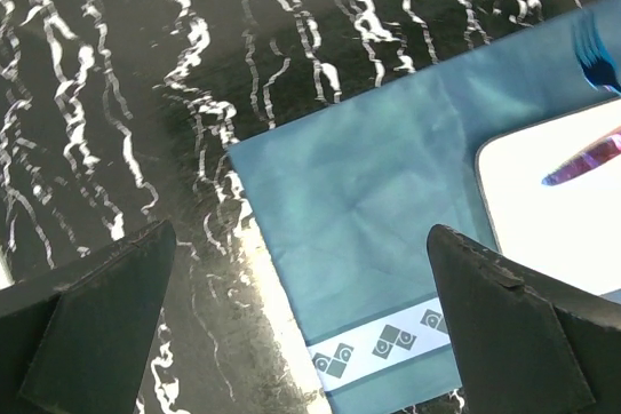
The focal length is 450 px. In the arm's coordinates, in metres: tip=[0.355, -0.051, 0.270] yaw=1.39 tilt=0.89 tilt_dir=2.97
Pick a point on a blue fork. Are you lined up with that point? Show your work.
Blue fork: pixel (596, 62)
Going straight down, the gripper lands at: (306, 205)
Gap right in the picture ≈ 0.261 m
Gap up in the picture ≈ 0.133 m
Picture right, in the arm's axes = (cos(yaw), sin(yaw)) = (cos(1.39), sin(1.39)) = (0.180, 0.984)
Picture up, in the arm's axes = (-sin(yaw), cos(yaw)) = (-0.984, 0.180)
Move = gap right × picture right + gap up × picture up = 0.261 × (0.180, 0.984) + 0.133 × (-0.984, 0.180) = (-0.084, 0.281) m
New position = tip + move = (0.355, -0.051) + (-0.084, 0.281) = (0.271, 0.230) m
Length of the move = √((-0.084)² + 0.281²) = 0.293 m
Lined up (within 0.02 m)? 0.293 ≥ 0.02, so no
